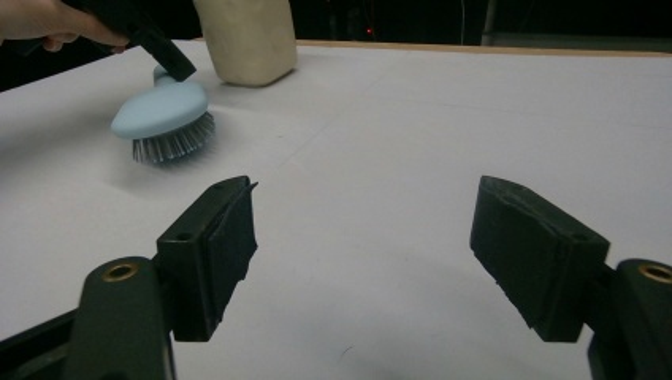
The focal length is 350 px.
Ignore everything else; how wide is the brush near (164,119)?

Approximately 7.6 cm.

Along the viewing direction, how far away is the brush near (164,119)?

Approximately 23.8 cm.

